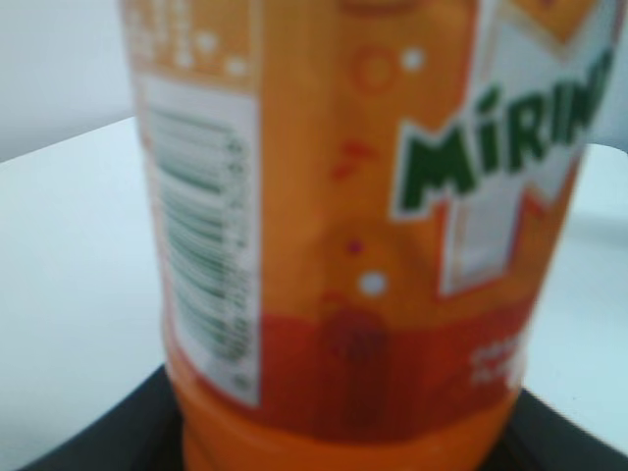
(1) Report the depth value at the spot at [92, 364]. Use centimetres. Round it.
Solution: Roughly 22 cm.
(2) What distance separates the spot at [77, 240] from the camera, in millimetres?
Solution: Roughly 299 mm.
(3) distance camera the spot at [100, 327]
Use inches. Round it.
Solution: Roughly 9 in.
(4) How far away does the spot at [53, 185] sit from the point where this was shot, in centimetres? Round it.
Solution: Roughly 35 cm.
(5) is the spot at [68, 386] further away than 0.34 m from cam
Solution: No.
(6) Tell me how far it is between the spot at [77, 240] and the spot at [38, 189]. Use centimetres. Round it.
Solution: Roughly 7 cm.
